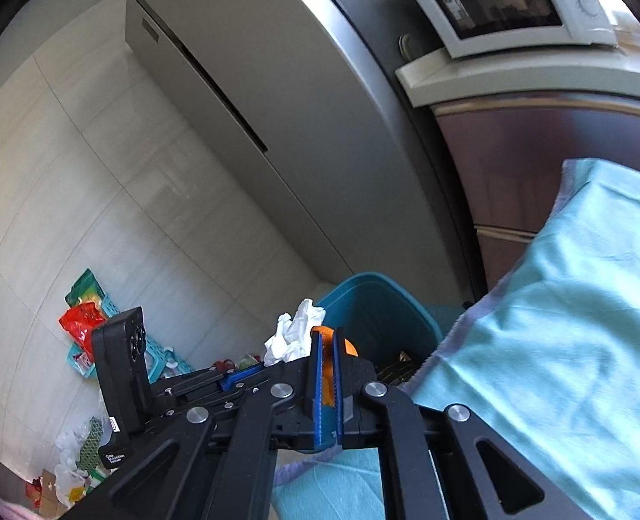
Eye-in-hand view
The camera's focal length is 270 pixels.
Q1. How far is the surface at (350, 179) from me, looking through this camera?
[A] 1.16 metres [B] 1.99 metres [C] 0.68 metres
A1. C

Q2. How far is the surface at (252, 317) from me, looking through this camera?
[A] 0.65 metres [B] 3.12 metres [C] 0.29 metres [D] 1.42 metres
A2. D

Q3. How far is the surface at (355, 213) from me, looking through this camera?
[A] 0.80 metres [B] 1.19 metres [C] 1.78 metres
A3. A

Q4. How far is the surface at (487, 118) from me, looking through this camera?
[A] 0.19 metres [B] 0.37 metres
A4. B

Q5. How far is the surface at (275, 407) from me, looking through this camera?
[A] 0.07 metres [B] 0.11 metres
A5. A

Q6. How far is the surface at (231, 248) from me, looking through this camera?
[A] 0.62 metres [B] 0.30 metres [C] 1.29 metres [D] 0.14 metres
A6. C

